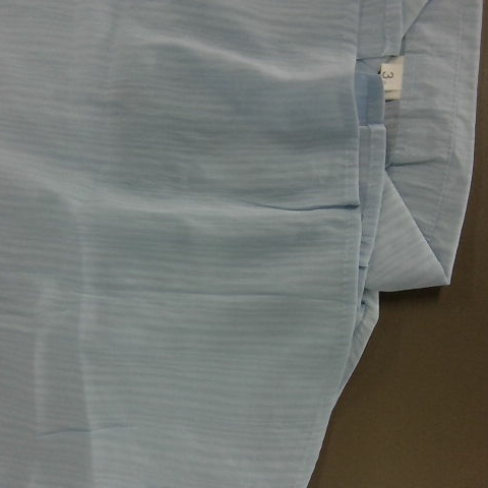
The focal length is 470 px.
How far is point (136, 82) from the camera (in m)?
0.27
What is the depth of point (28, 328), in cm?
27.1
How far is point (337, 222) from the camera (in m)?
0.26
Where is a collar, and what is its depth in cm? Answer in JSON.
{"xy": [434, 204], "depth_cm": 25.3}
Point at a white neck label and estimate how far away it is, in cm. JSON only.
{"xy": [391, 78], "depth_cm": 26.2}
